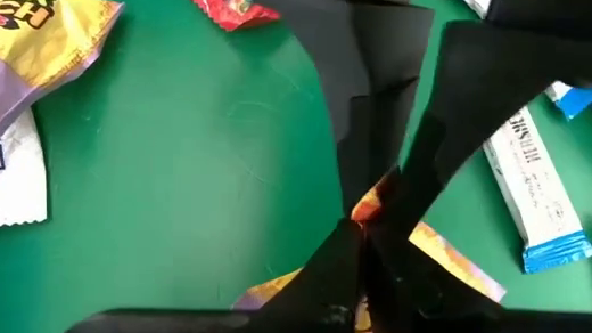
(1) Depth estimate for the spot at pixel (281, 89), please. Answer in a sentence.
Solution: Relative to the camera, the spot at pixel (281, 89) sits at a depth of 172 mm.
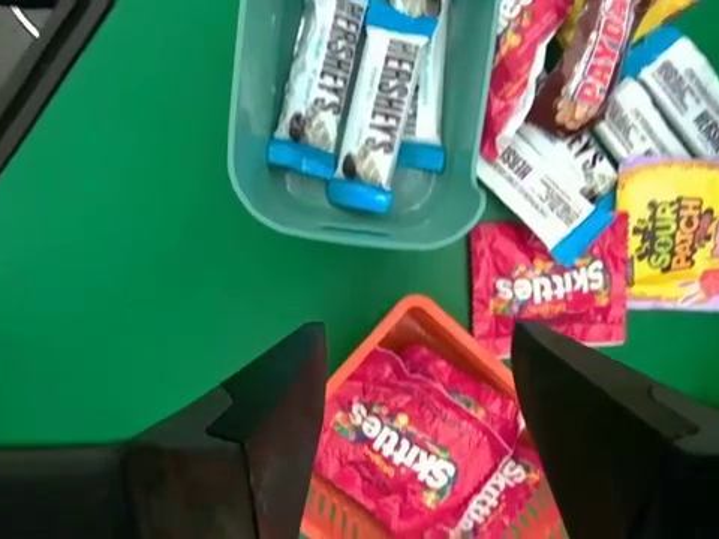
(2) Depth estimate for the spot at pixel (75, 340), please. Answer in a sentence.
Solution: Relative to the camera, the spot at pixel (75, 340) sits at a depth of 254 mm.
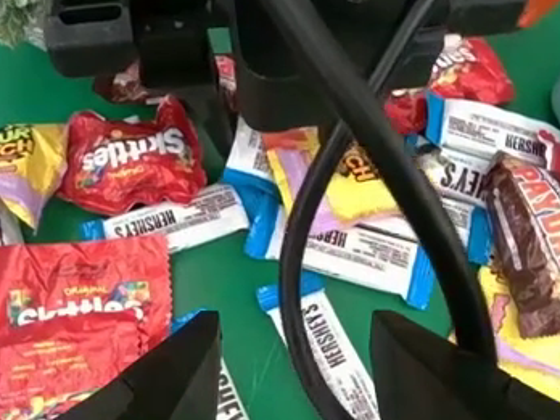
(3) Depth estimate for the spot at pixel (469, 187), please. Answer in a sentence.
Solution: Relative to the camera, the spot at pixel (469, 187) sits at a depth of 287 mm.
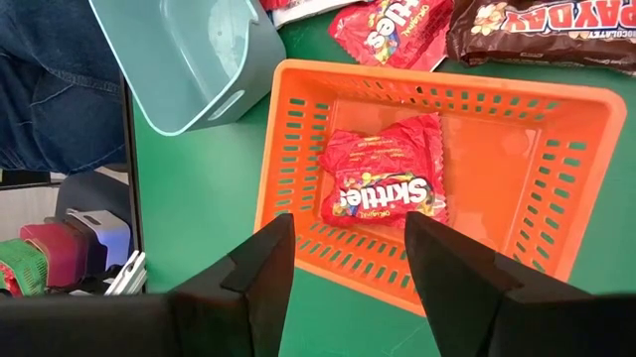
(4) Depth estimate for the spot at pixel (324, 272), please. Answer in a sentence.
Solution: Relative to the camera, the spot at pixel (324, 272) sits at a depth of 183 mm.
